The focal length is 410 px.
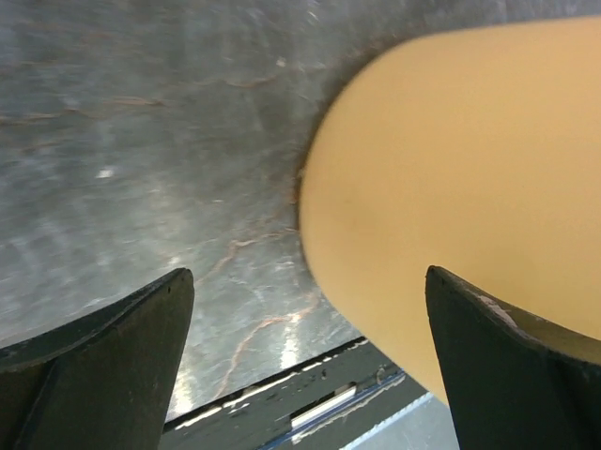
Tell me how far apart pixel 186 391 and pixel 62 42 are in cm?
20.0

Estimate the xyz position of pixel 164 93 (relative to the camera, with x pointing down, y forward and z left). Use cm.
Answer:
(-6.1, 18.9, 6.3)

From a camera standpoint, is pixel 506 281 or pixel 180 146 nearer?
pixel 506 281

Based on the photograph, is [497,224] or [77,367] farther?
[497,224]

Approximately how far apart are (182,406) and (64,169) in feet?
0.53

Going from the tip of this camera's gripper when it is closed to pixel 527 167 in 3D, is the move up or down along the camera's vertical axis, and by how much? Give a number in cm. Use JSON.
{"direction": "up", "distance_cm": 3.9}

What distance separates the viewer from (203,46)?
0.19 m

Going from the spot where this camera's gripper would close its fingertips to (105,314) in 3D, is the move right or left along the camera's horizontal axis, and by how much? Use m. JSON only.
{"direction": "left", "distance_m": 0.050}

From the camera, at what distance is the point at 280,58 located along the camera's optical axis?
0.22m

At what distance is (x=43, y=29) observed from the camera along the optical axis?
0.16 m

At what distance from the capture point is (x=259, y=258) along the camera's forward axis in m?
0.25

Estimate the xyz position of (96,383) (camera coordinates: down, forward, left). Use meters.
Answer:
(0.033, 0.083, 0.042)

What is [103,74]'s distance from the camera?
0.17 meters

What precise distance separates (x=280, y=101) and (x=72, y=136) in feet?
0.34

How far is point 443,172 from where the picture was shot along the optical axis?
166 mm

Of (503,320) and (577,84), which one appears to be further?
(577,84)

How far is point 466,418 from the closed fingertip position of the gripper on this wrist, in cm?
6.8

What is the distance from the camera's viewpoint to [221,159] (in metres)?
0.22

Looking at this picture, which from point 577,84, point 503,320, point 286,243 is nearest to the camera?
point 503,320

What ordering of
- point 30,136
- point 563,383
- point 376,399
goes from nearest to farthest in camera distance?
point 563,383 < point 30,136 < point 376,399

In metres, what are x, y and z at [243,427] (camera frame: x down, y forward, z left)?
(0.146, 0.293, 0.041)

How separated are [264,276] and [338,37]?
0.494 feet

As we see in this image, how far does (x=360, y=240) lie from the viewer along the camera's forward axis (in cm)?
20.8

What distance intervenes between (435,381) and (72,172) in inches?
7.22

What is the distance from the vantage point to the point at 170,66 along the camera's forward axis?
0.19 m

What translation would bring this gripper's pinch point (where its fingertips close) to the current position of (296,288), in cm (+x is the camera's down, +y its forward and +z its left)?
(2.4, 13.0, 0.5)

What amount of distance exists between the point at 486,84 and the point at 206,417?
255mm
